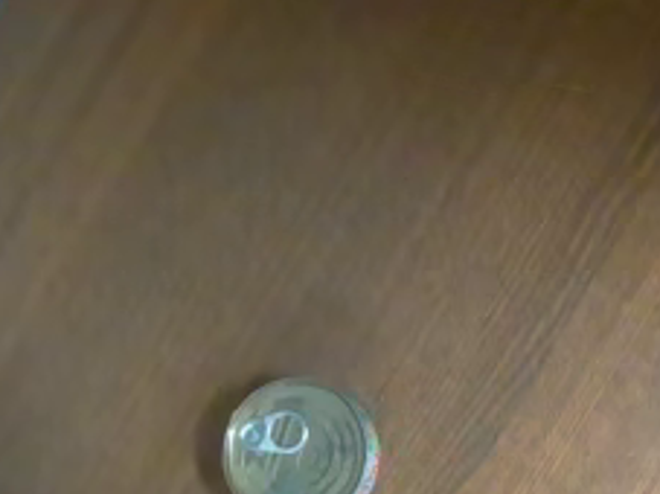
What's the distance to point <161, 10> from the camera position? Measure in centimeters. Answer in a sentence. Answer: In camera coordinates, point <161, 10> has a depth of 60.1 centimeters.
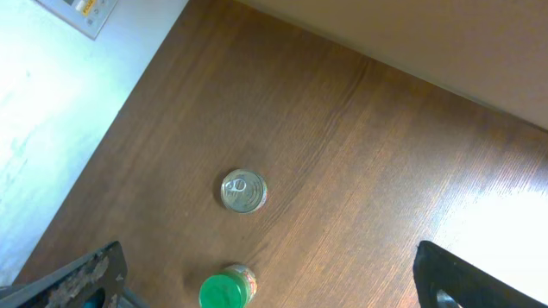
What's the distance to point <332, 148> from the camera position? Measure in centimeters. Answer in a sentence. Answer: In camera coordinates, point <332, 148> has a depth of 48.7 centimeters.
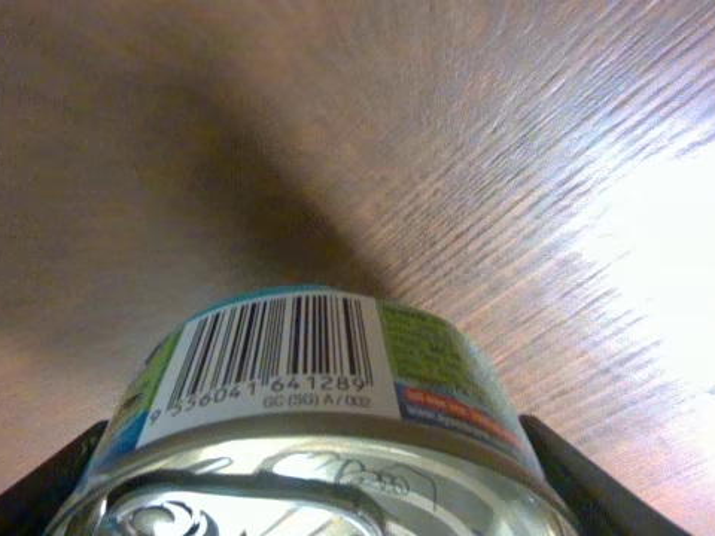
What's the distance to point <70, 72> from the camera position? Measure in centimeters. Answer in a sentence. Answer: In camera coordinates, point <70, 72> has a depth of 8.7 centimeters.
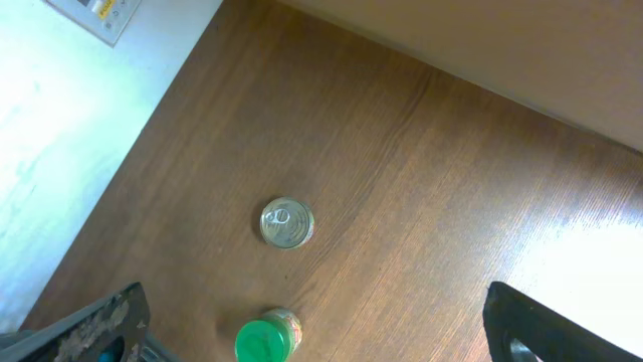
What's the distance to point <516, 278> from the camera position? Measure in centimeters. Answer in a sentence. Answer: In camera coordinates, point <516, 278> has a depth of 42.6 centimeters.
